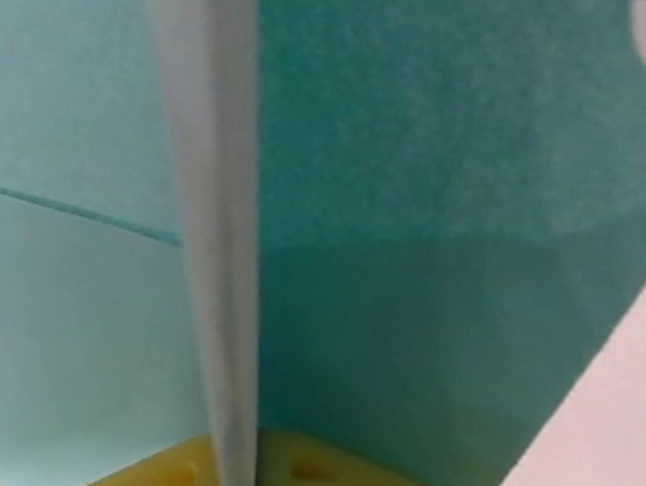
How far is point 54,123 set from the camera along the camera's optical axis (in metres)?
0.137

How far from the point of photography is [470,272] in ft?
0.472

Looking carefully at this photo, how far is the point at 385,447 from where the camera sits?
0.457 ft

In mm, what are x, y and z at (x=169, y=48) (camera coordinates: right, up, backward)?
(-27, 34, -134)

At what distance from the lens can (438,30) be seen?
0.450 ft

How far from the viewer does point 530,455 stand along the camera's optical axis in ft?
0.509

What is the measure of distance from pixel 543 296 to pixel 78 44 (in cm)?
9.5

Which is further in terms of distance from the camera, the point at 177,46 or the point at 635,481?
the point at 635,481

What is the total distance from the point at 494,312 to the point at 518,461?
27mm

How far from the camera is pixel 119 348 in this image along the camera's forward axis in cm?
14.4

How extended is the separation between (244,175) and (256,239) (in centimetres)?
1.2

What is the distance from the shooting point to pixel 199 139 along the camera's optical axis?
136mm

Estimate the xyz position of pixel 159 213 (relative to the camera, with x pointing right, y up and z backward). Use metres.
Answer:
(-0.030, 0.005, -0.141)

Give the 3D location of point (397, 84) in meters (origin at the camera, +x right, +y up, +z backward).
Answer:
(0.013, 0.028, -0.138)

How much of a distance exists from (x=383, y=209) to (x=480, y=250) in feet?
0.061

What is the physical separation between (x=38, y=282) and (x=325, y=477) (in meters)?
0.083

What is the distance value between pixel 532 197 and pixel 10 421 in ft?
0.348

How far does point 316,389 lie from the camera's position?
0.142m

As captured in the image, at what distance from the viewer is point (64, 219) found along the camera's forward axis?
14.0 cm
